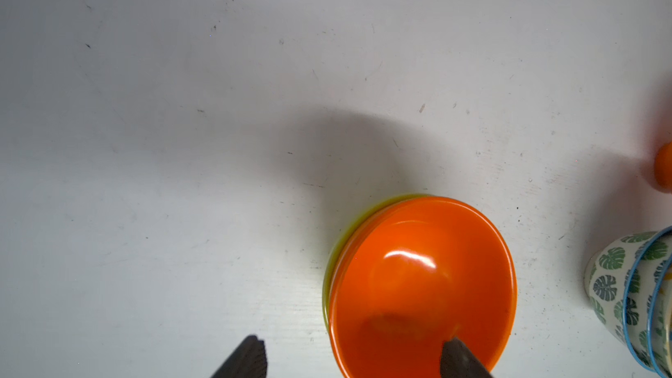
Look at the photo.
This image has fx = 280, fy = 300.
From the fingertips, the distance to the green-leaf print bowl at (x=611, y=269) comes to 26.4 centimetres.
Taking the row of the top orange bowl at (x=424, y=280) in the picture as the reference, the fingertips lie below it.
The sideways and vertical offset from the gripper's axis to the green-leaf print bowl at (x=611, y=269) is 22.1 centimetres to the right and 7.5 centimetres down.
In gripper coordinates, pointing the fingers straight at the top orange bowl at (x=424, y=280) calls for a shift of 4.8 centimetres to the right and 5.1 centimetres down.
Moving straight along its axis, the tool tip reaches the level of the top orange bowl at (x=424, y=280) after 8.6 centimetres.
